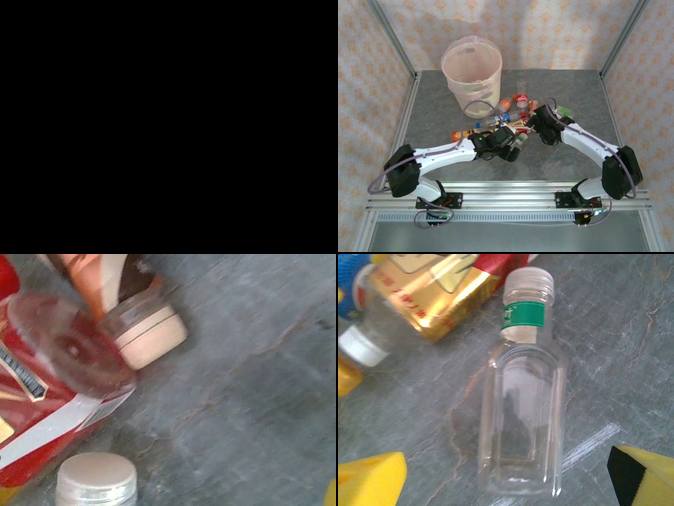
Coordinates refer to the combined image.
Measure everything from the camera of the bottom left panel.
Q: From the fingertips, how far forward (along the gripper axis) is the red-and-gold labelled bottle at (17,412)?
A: 5.3 centimeters
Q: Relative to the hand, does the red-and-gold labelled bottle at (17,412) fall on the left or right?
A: left
